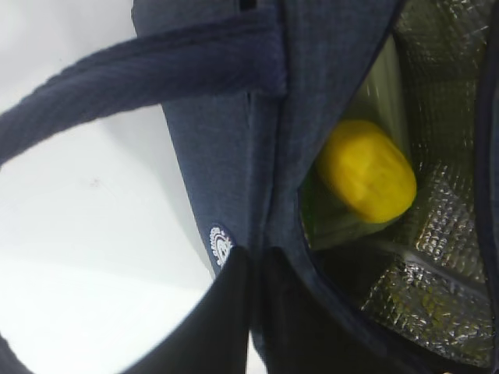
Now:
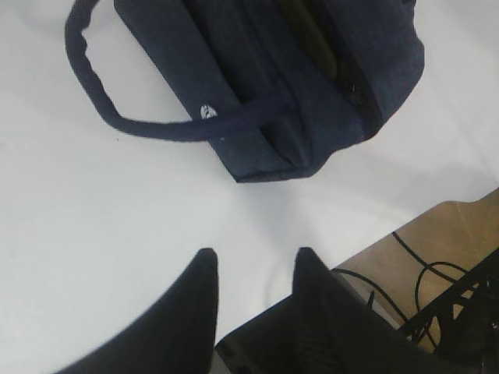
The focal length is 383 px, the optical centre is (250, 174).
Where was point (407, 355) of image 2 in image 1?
on the gripper
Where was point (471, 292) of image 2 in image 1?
out of view
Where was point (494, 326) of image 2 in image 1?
out of view
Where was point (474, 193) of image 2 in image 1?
out of view
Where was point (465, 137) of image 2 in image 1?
out of view
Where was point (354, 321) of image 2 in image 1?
on the gripper
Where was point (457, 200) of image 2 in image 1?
out of view
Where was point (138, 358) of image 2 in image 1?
on the gripper
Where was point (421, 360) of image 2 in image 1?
on the gripper
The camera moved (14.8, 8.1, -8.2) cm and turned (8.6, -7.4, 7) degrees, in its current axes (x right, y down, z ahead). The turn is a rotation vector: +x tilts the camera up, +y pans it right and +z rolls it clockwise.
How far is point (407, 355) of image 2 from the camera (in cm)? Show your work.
Match in image 1: it moves with the camera, so can't triangulate
Estimated depth ≈ 6.6 cm
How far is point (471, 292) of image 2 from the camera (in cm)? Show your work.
Match in image 1: out of view, so can't triangulate
Estimated depth ≈ 49.1 cm
